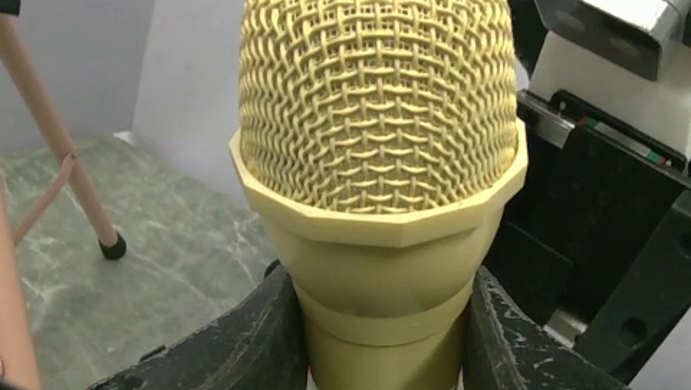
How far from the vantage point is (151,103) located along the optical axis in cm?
78.6

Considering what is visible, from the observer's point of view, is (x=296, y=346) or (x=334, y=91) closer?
(x=334, y=91)

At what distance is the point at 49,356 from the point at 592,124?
0.39 meters

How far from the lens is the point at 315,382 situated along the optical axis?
12.9cm

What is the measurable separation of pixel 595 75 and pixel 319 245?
13.9 cm

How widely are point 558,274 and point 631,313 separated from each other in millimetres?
38

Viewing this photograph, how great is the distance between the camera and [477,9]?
8.9cm

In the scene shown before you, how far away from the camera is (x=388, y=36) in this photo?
8.5 centimetres

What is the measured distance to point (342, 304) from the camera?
0.348 feet

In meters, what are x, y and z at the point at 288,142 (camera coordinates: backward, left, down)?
(-0.093, 0.008, -0.008)

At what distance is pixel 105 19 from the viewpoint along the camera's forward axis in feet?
2.29

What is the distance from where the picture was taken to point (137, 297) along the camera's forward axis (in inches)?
20.40

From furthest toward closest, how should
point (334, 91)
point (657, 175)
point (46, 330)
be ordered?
point (46, 330)
point (657, 175)
point (334, 91)

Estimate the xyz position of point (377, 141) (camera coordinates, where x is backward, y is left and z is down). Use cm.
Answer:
(-8.8, -0.5, -0.8)

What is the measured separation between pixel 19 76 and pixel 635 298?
1.072 feet

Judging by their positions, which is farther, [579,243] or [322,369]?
[579,243]

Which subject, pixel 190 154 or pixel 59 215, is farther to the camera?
pixel 190 154

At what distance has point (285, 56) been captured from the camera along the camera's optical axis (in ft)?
0.29

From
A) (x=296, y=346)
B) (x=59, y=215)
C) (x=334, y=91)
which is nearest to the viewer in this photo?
(x=334, y=91)

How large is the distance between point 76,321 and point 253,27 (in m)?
0.44

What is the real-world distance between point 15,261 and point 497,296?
0.21m

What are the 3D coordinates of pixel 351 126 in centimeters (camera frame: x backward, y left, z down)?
(-8.8, -0.1, -1.0)

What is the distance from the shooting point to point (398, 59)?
8.5 cm
